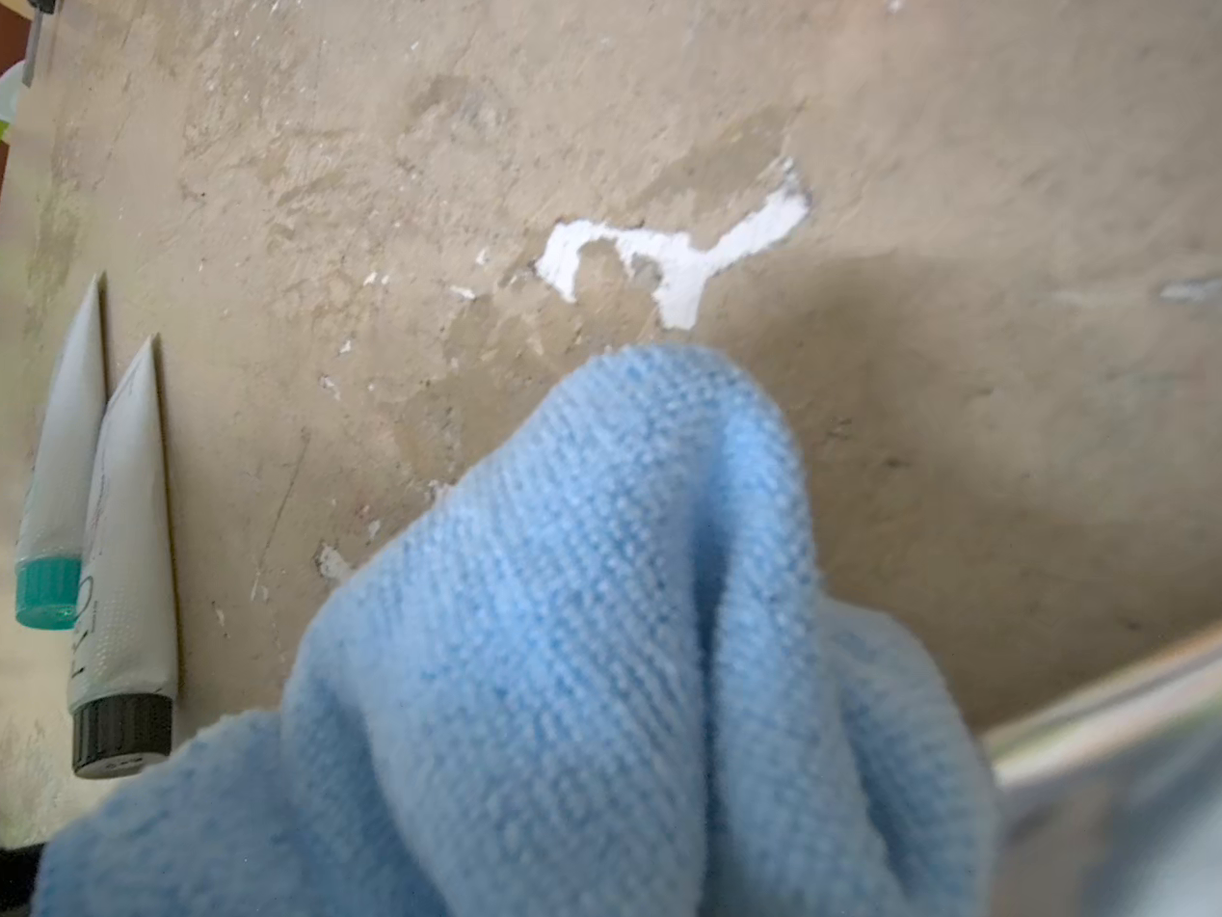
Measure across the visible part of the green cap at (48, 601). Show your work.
True size ≈ 2.7 cm
Edge pixels: (48, 558), (48, 629)
Size in the image = 629 - 558 = 71 px
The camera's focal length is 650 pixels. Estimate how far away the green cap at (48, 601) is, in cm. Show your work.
Distance from the camera = focal length · true size / size in the image = 650 · 2.7 / 71 = 24.7 cm
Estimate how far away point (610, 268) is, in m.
0.141
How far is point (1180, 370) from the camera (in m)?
0.085
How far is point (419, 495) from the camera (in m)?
0.171
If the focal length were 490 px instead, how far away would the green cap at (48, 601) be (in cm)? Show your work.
Distance from the camera = focal length · true size / size in the image = 490 · 2.7 / 71 = 18.6 cm
